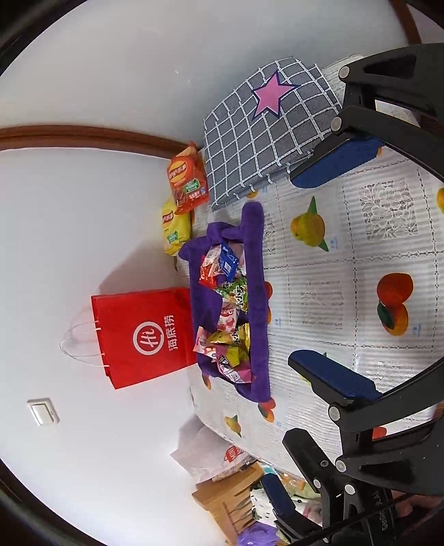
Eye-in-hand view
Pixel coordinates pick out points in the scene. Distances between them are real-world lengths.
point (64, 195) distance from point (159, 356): 0.523 m
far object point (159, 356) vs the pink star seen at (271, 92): Point (159, 356)
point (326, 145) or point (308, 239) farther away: Point (308, 239)
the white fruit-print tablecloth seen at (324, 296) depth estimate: 0.293 m
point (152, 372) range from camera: 0.462 m
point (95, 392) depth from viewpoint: 0.436 m
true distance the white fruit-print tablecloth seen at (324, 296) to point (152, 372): 0.442 m
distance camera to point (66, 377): 0.385 m
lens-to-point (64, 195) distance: 0.430 m
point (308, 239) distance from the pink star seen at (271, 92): 0.294 m
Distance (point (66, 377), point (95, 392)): 0.097 m
